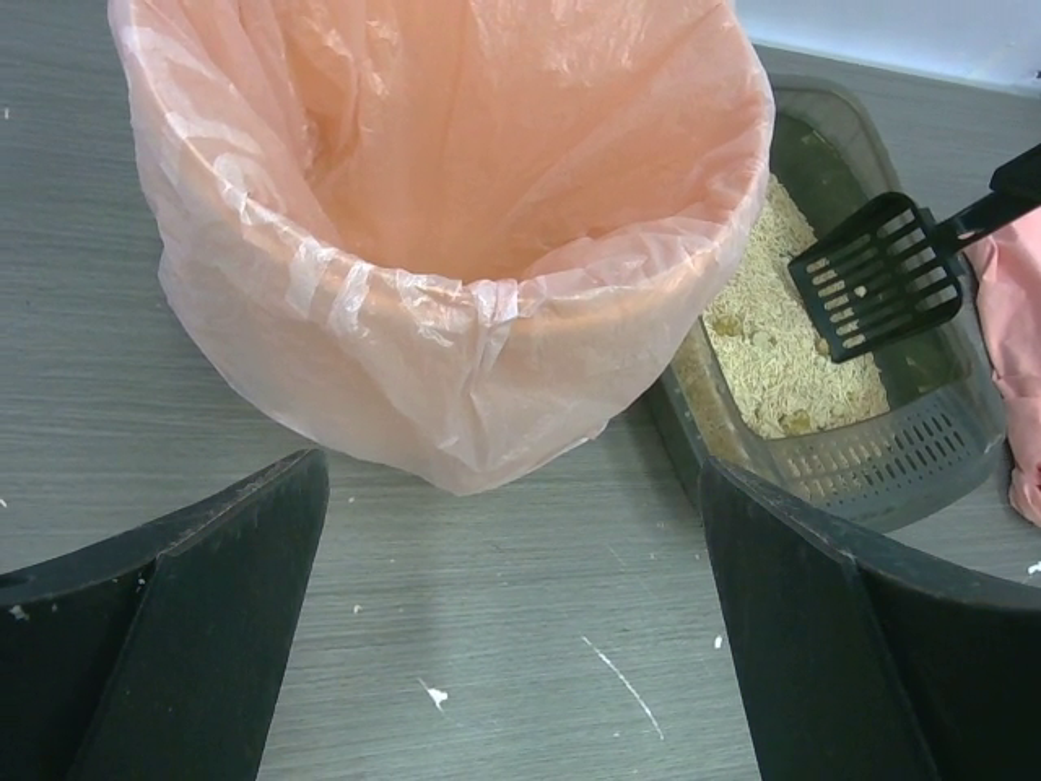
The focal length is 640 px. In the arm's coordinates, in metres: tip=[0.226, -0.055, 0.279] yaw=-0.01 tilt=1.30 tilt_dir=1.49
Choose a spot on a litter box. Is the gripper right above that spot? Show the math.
Litter box: pixel (887, 471)
Spot straight below the gripper: (402, 589)
Offset right in the picture ≈ 0.303 m
Offset up in the picture ≈ 0.077 m
Picture right, in the arm's axes = (cos(yaw), sin(yaw)) = (cos(-0.01), sin(-0.01)) = (1.000, -0.010)
Picture up, in the arm's axes = (-sin(yaw), cos(yaw)) = (0.010, 1.000)
Move = offset right · picture right + offset up · picture up = 0.303 · (1.000, -0.010) + 0.077 · (0.010, 1.000) = (0.304, 0.074) m
New position = tip + move = (0.226, -0.055) + (0.304, 0.074) = (0.530, 0.019) m
Distance to move = √(0.304² + 0.074²) = 0.313 m
Lined up (within 0.02 m)? 0.313 ≥ 0.02, so no
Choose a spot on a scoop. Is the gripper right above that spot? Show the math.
Scoop: pixel (875, 283)
Spot straight below the gripper: (402, 589)
Offset right in the picture ≈ 0.327 m
Offset up in the picture ≈ 0.223 m
Picture right, in the arm's axes = (cos(yaw), sin(yaw)) = (cos(-0.01), sin(-0.01)) = (1.000, -0.010)
Picture up, in the arm's axes = (-sin(yaw), cos(yaw)) = (0.010, 1.000)
Move = offset right · picture right + offset up · picture up = 0.327 · (1.000, -0.010) + 0.223 · (0.010, 1.000) = (0.329, 0.220) m
New position = tip + move = (0.226, -0.055) + (0.329, 0.220) = (0.555, 0.165) m
Distance to move = √(0.329² + 0.220²) = 0.396 m
Lined up (within 0.02 m)? 0.396 ≥ 0.02, so no
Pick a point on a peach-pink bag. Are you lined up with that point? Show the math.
Peach-pink bag: pixel (452, 220)
Spot straight below the gripper: (402, 589)
Offset right in the picture ≈ 0.007 m
Offset up in the picture ≈ 0.216 m
Picture right, in the arm's axes = (cos(yaw), sin(yaw)) = (cos(-0.01), sin(-0.01)) = (1.000, -0.010)
Picture up, in the arm's axes = (-sin(yaw), cos(yaw)) = (0.010, 1.000)
Move = offset right · picture right + offset up · picture up = 0.007 · (1.000, -0.010) + 0.216 · (0.010, 1.000) = (0.009, 0.216) m
New position = tip + move = (0.226, -0.055) + (0.009, 0.216) = (0.235, 0.161) m
Distance to move = √(0.009² + 0.216²) = 0.216 m
Lined up (within 0.02 m)? 0.216 ≥ 0.02, so no
